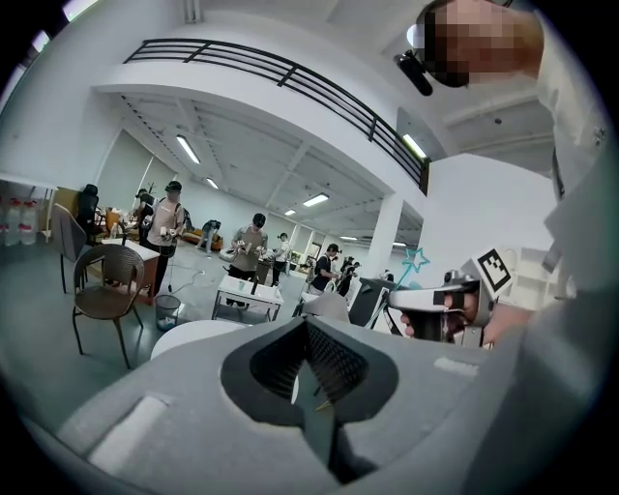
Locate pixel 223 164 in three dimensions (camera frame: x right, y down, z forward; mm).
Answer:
(-2233, -2186, 3376)

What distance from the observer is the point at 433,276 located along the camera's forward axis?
1.918 m

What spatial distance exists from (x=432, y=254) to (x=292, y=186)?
3.417 metres

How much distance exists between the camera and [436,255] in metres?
1.958

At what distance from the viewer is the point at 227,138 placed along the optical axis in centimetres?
220.3

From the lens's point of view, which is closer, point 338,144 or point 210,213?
point 338,144

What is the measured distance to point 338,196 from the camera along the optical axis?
335.8cm

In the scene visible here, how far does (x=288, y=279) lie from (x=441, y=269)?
3468mm

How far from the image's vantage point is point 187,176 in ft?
13.106

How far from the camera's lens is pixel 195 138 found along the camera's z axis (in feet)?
7.460

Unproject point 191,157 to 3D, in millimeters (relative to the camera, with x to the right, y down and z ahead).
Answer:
(-2503, -1936, 2432)

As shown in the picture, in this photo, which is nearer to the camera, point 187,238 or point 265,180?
point 265,180

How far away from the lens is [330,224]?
4.684 meters

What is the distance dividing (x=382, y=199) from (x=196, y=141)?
425.3cm

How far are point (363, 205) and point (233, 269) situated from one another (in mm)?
3051

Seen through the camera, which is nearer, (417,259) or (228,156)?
(417,259)

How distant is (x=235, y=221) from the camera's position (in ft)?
15.438

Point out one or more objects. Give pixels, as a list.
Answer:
- star (418, 258)
